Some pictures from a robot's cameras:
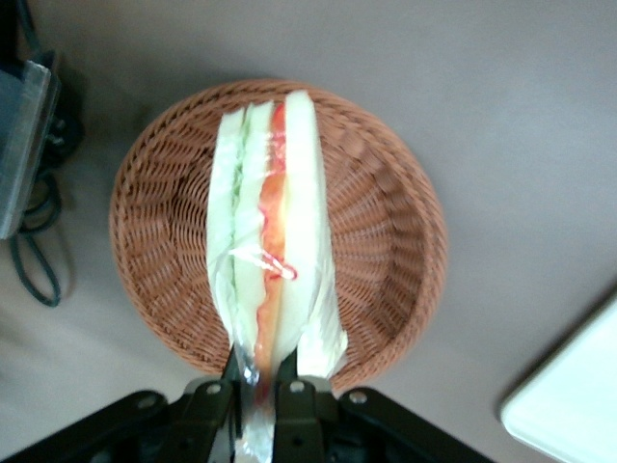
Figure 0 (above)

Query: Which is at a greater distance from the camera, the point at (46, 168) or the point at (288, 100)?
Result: The point at (46, 168)
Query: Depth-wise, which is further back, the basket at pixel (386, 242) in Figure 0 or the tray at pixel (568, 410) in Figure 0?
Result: The tray
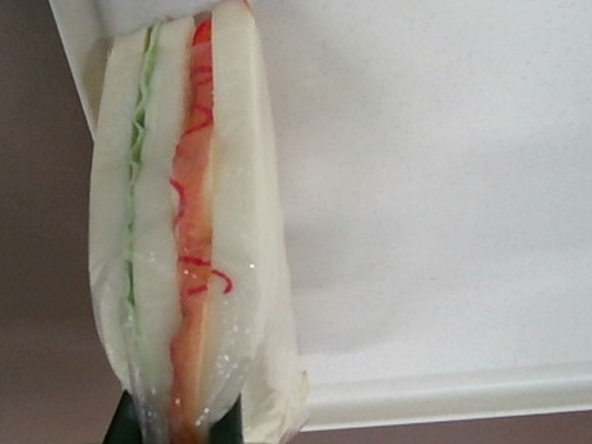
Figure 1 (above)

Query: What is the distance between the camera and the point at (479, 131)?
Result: 8.4 in
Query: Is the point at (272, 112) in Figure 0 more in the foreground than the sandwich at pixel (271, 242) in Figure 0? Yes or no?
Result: No
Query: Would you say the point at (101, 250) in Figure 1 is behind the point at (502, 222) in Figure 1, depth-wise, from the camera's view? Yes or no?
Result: No
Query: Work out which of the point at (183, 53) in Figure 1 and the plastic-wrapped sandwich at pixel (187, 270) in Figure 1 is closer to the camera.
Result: The plastic-wrapped sandwich at pixel (187, 270) in Figure 1
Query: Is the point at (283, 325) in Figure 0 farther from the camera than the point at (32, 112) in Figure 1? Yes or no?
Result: No
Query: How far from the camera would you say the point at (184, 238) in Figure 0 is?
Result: 14.6 in
